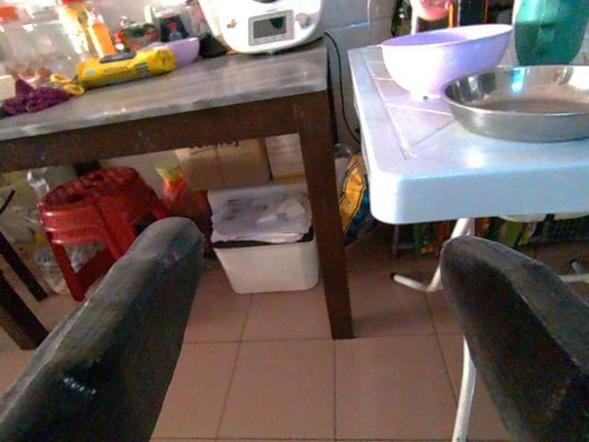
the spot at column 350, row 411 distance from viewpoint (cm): 88
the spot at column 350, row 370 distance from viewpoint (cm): 96
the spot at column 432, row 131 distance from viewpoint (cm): 35
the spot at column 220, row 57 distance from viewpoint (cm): 109
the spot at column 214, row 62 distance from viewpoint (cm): 103
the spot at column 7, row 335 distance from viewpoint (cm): 128
